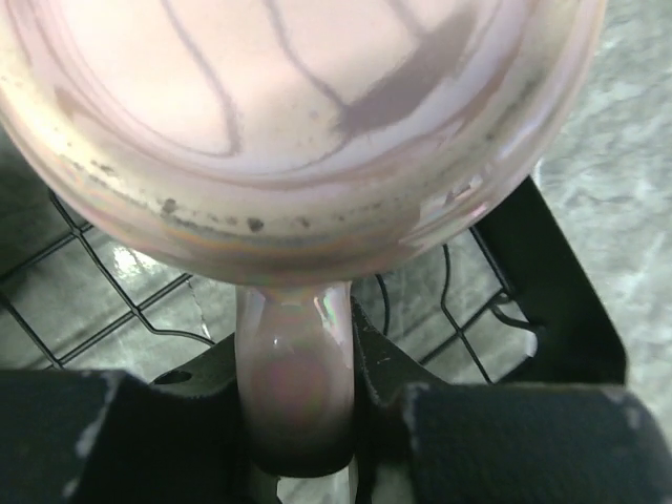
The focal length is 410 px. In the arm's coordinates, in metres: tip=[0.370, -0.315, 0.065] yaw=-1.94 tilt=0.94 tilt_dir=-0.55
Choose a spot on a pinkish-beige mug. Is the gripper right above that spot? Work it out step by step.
Pinkish-beige mug: at (278, 147)
Spot straight below the gripper: (318, 303)
Offset right in the image: about -0.023 m
Offset up in the image: about 0.031 m
Image right, in the arm's axes = (cos(yaw), sin(yaw)) = (cos(-1.94), sin(-1.94)) = (-0.361, -0.933)
Image up, in the arm's axes = (-sin(yaw), cos(yaw)) = (0.933, -0.361)
Move = offset right * image right + offset up * image up = -0.023 * (-0.361, -0.933) + 0.031 * (0.933, -0.361) = (0.037, 0.010) m
New position = tip + move = (0.370, -0.315) + (0.037, 0.010) = (0.407, -0.305) m
Length of the move = sqrt(0.037^2 + 0.010^2) = 0.038 m
Lined up (within 0.02 m)? 0.038 >= 0.02, so no
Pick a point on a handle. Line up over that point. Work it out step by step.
Handle: at (295, 372)
Spot straight below the gripper: (318, 303)
Offset right in the image: about -0.018 m
Offset up in the image: about -0.006 m
Image right, in the arm's axes = (cos(yaw), sin(yaw)) = (cos(-1.94), sin(-1.94)) = (-0.361, -0.933)
Image up, in the arm's axes = (-sin(yaw), cos(yaw)) = (0.933, -0.361)
Move = offset right * image right + offset up * image up = -0.018 * (-0.361, -0.933) + (-0.006) * (0.933, -0.361) = (0.001, 0.019) m
New position = tip + move = (0.370, -0.315) + (0.001, 0.019) = (0.371, -0.296) m
Length of the move = sqrt(0.001^2 + 0.019^2) = 0.019 m
Lined up before the move (within 0.02 m)? 0.019 < 0.02, so yes
